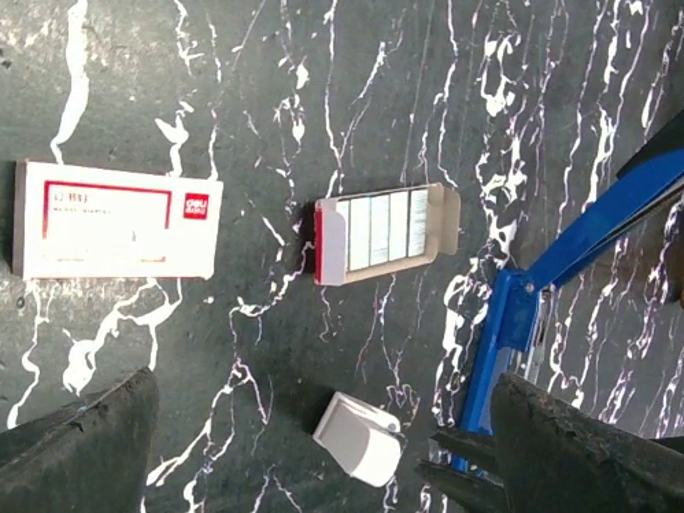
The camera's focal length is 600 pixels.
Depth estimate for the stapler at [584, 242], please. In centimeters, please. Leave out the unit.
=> 33.7
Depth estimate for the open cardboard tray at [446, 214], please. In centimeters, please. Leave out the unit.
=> 30.9
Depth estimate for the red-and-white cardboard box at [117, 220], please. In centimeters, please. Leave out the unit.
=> 20.2
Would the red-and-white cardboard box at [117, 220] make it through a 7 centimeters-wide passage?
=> yes
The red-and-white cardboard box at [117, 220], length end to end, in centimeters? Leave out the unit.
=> 6.9
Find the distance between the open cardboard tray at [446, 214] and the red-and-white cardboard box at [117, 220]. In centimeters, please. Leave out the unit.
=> 17.1
